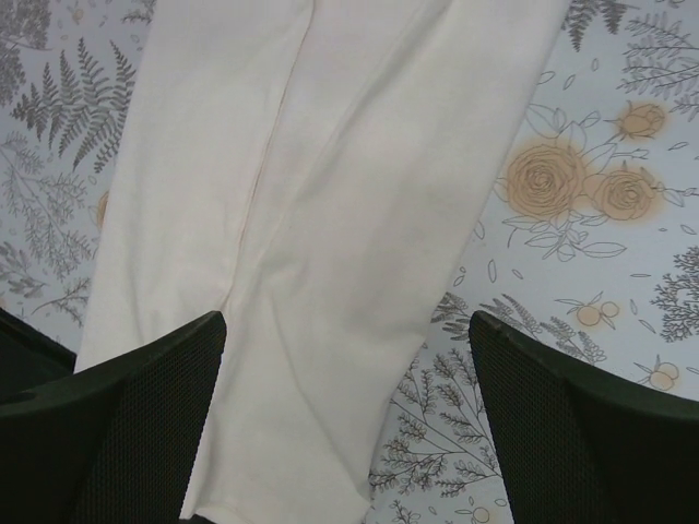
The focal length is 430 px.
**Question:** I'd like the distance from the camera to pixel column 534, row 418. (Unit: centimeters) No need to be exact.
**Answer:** Pixel column 534, row 418 is at a depth of 10 centimeters.

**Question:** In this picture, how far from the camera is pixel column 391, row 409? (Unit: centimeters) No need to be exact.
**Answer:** Seen from the camera, pixel column 391, row 409 lies at a depth of 26 centimeters.

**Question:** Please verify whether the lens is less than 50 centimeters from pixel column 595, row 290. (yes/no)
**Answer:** Yes

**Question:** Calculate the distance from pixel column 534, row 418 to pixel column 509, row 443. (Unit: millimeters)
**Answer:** The direct distance between pixel column 534, row 418 and pixel column 509, row 443 works out to 20 millimeters.

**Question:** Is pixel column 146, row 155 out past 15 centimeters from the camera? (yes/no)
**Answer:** Yes

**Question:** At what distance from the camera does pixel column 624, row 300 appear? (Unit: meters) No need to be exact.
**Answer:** From the lens, pixel column 624, row 300 is about 0.23 meters away.

